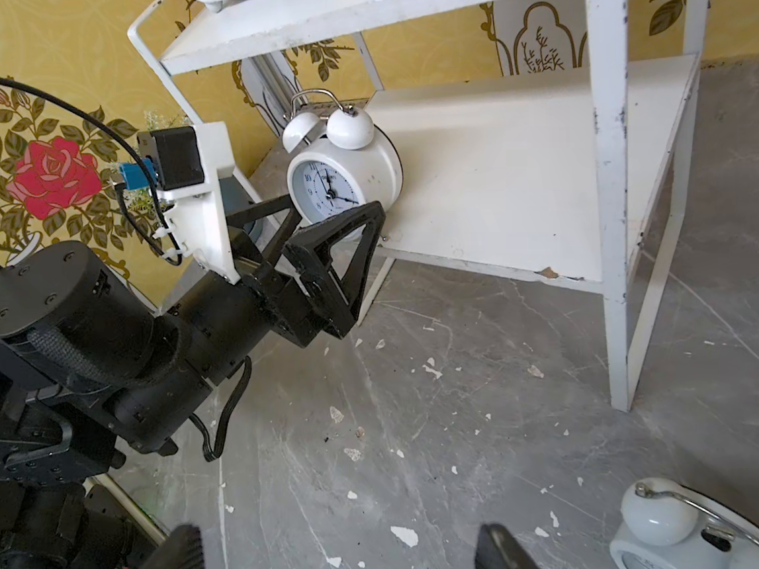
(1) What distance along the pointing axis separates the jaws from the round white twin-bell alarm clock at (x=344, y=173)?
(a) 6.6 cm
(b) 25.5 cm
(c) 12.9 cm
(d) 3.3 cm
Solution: b
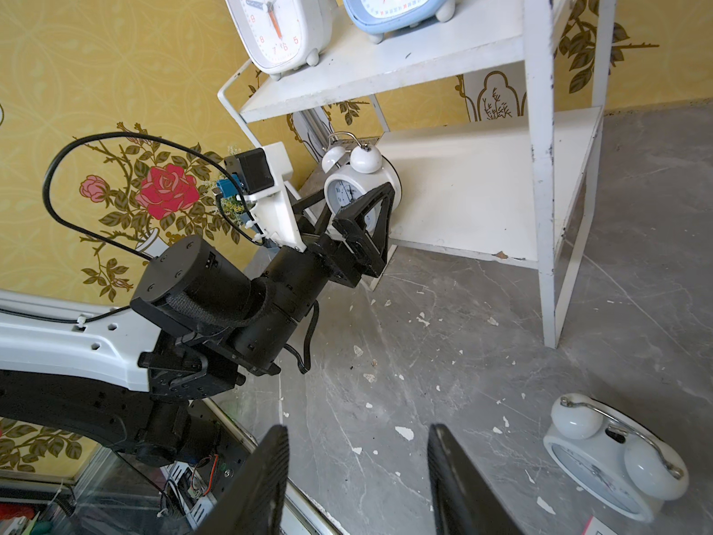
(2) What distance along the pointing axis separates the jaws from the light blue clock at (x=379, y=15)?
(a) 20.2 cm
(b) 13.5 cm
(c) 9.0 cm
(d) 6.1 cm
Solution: a
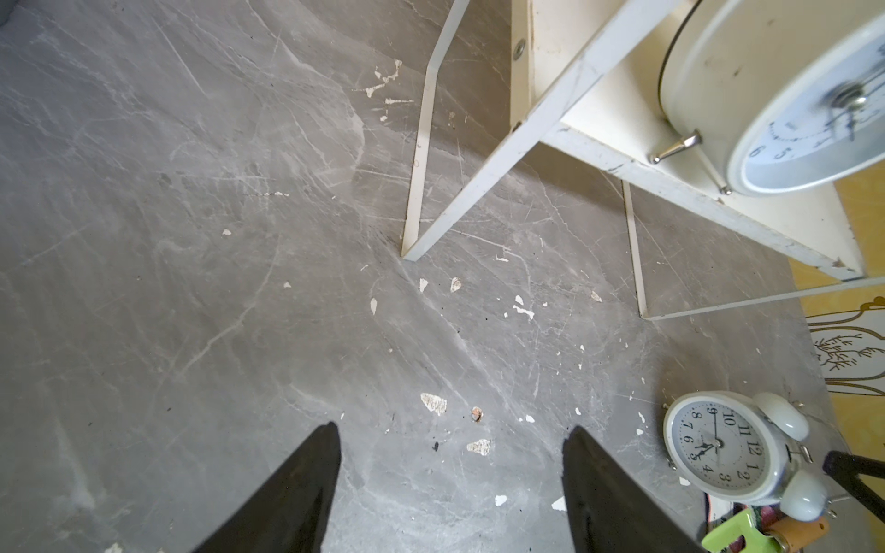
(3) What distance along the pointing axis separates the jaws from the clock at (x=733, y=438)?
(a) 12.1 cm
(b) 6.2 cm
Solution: a
